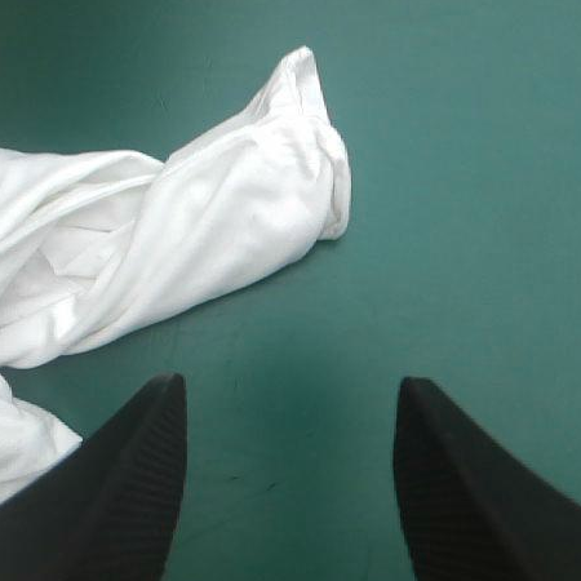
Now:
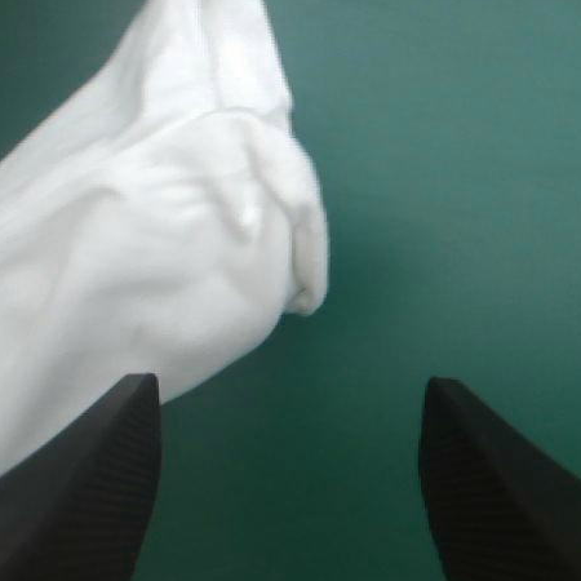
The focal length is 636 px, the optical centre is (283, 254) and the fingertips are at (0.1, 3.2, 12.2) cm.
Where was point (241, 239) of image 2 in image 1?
[309, 176]
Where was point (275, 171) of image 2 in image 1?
[327, 144]
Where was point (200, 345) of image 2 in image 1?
[282, 232]
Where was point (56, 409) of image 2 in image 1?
[203, 260]
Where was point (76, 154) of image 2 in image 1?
[237, 129]
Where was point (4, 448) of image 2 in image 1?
[170, 284]
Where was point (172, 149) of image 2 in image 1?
[281, 128]
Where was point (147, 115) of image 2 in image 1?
[270, 114]
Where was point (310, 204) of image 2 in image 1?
[343, 160]
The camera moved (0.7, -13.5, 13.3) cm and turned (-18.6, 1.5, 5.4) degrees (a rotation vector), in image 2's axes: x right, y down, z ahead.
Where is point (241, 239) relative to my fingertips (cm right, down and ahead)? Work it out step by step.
Same point in image 1: (309, 176)
Lens distortion: small
With the camera's turn undone = (309, 176) rotated by (18.6, -1.5, -5.4) degrees = (275, -52)
Disparity in y = -52 - 239 = -291 px
Pixels from centre = -52 - 254 = -306 px
Depth = (focal length * move down - pixels from centre * move ahead) / disparity = (636 * (-13.5) - (-306) * 13.3) / (-291) = (-8586 - (-4069.8)) / (-291) = -4516.2 / (-291) = 15.5 cm
Right of the camera = (x - centre x) * depth / focal length = (241 - 283) * 15.5 / 636 = -1.0 cm
Down from the camera = (y - centre y) * depth / focal length = (239 - 254) * 15.5 / 636 = -0.4 cm
Offset = (right, down, depth) - fingertips = (-1.0, -0.4, 15.5) - (0.1, 3.2, 12.2) = (-1.1, -3.6, 3.3) cm
Between the fingers? no
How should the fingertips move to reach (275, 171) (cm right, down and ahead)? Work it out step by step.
Same point in image 1: (327, 144)
Lens distortion: small
With the camera's turn undone = (327, 144) rotated by (18.6, -1.5, -5.4) degrees = (292, -93)
Disparity in y = -93 - 171 = -264 px
Pixels from centre = -93 - 254 = -347 px
Depth = (focal length * move down - pixels from centre * move ahead) / disparity = (636 * (-13.5) - (-347) * 13.3) / (-264) = (-8586 - (-4615.1)) / (-264) = -3970.9 / (-264) = 15.0 cm
Right of the camera = (x - centre x) * depth / focal length = (275 - 283) * 15.0 / 636 = -0.2 cm
Down from the camera = (y - centre y) * depth / focal length = (171 - 254) * 15.0 / 636 = -2.0 cm
Offset = (right, down, depth) - fingertips = (-0.2, -2.0, 15.0) - (0.1, 3.2, 12.2) = (-0.3, -5.2, 2.8) cm
Between the fingers? no
